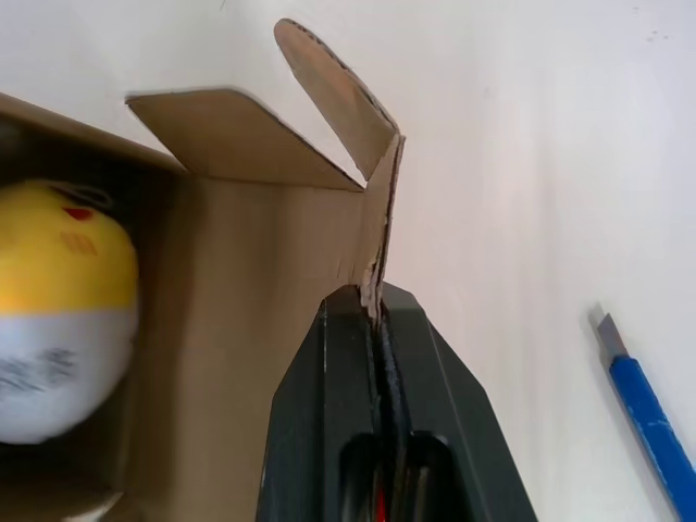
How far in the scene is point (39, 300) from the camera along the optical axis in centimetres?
11.9

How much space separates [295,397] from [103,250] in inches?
3.91

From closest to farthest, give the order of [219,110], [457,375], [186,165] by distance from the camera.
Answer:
[457,375] < [219,110] < [186,165]

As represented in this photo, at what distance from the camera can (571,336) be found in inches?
7.66

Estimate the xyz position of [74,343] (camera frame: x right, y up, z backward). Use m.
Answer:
(-0.078, -0.024, -0.125)

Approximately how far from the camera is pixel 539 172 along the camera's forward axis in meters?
0.204

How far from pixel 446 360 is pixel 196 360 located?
106 mm

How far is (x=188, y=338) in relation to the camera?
150mm

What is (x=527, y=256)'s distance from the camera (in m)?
0.200

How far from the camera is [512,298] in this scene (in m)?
0.197

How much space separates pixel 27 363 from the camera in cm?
11.8

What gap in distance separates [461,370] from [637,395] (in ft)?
0.544

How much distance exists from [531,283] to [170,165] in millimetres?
163

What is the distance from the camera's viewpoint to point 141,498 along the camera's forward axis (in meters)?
0.146

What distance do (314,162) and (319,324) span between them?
2.43 inches

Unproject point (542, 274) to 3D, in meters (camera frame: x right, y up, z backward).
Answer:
(0.093, -0.007, -0.199)

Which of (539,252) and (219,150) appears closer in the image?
(219,150)

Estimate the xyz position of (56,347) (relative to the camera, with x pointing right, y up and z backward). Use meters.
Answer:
(-0.081, -0.025, -0.121)

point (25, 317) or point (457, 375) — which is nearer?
point (457, 375)

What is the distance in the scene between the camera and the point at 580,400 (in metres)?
0.189

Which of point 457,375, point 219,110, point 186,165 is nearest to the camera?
point 457,375

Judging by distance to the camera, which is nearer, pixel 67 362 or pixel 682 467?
pixel 67 362

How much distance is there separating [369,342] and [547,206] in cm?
16.8
